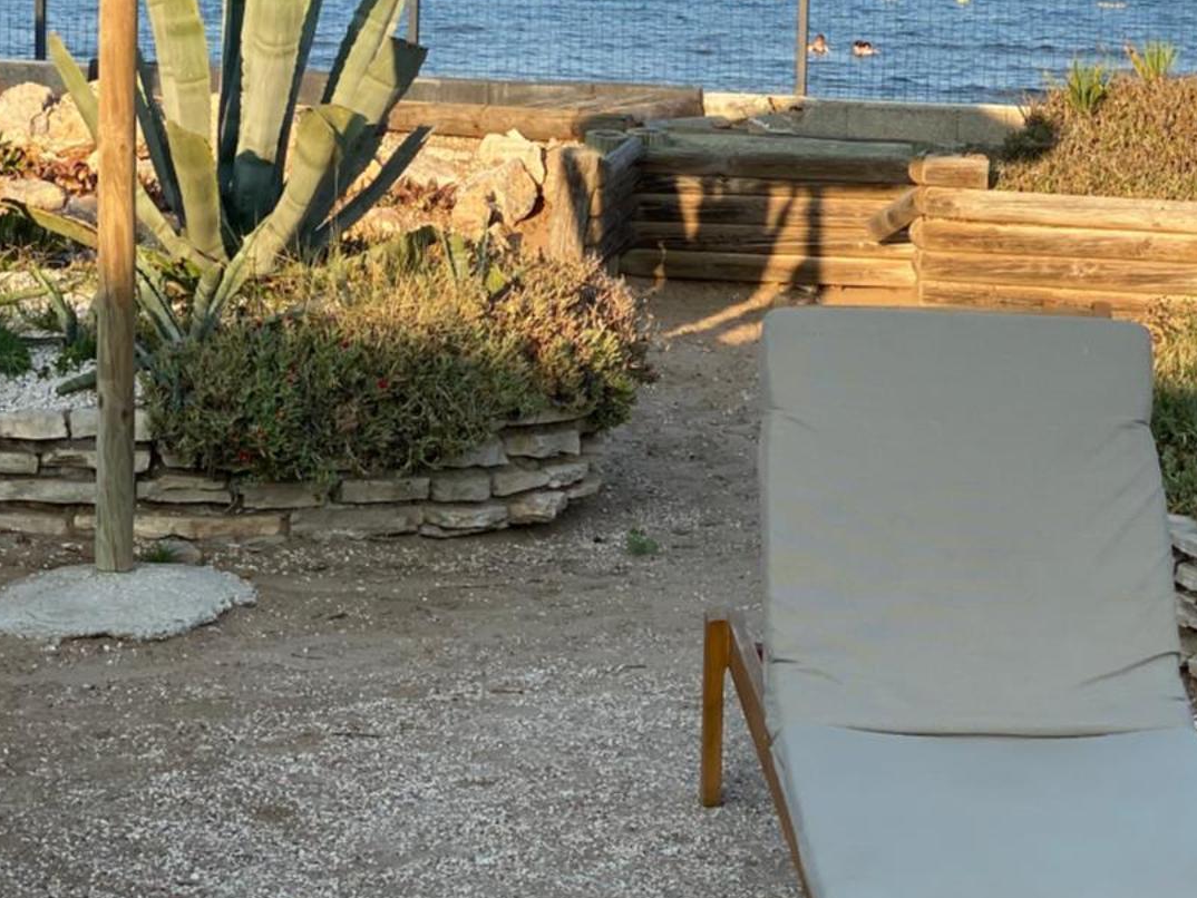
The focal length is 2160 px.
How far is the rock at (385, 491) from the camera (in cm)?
603.5
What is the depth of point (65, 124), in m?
9.05
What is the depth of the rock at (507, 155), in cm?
940.6
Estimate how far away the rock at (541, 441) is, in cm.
623.0
